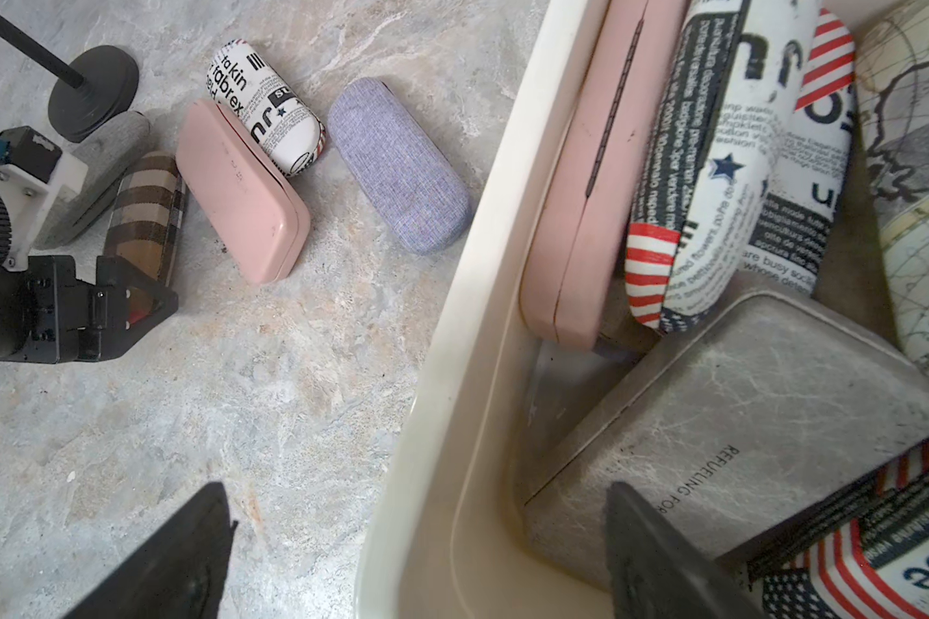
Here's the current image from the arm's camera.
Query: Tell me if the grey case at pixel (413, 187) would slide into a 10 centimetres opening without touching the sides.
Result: yes
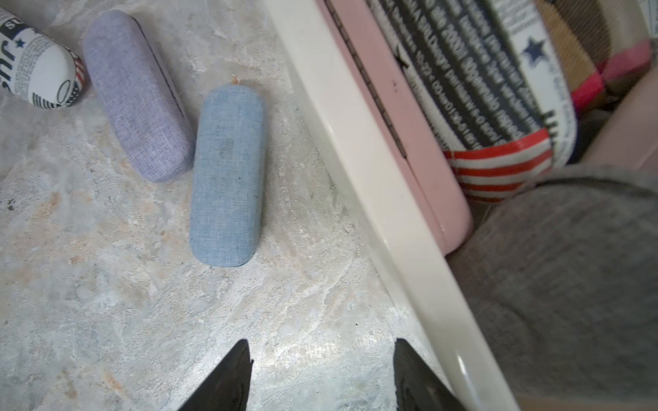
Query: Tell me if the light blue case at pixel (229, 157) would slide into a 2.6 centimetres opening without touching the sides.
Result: no
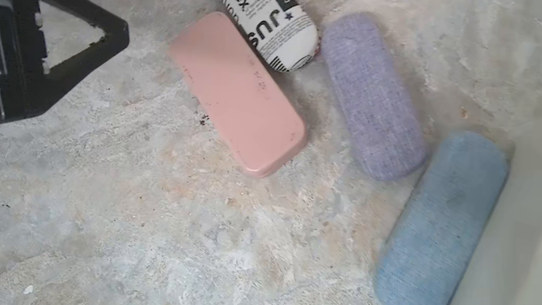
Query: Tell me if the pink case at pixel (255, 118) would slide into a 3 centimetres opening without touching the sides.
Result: no
